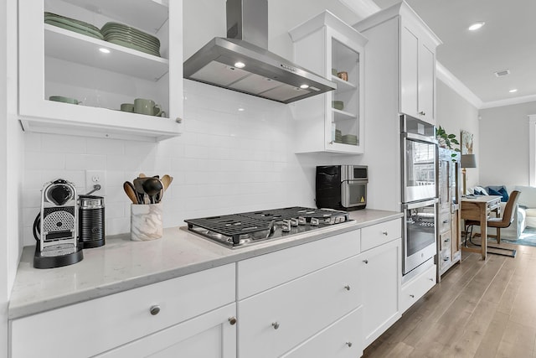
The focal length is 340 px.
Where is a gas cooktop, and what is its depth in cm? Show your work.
Pixel: (263, 225)
Opposite edges: (189, 230), (347, 216)
Size in the image = √((347 - 189)² + (230 - 216)²) = 159 px
True size ≈ 77.8 cm
Distance from the camera = focal length × true size / size in the image = 340 × 77.8 / 159 = 166.4 cm
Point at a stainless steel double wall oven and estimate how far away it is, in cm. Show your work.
Pixel: (419, 194)
Opposite edges: (415, 118), (419, 271)
Size in the image = √((419 - 415)² + (271 - 118)²) = 153 px
True size ≈ 119.3 cm
Distance from the camera = focal length × true size / size in the image = 340 × 119.3 / 153 = 265.1 cm
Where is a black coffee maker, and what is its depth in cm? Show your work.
Pixel: (57, 226)
Opposite edges: (54, 267), (59, 179)
Size in the image = √((59 - 54)² + (267 - 179)²) = 88 px
True size ≈ 31.5 cm
Distance from the camera = focal length × true size / size in the image = 340 × 31.5 / 88 = 121.7 cm
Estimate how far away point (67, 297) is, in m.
0.963
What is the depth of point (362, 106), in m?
2.617
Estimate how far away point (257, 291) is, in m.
1.386
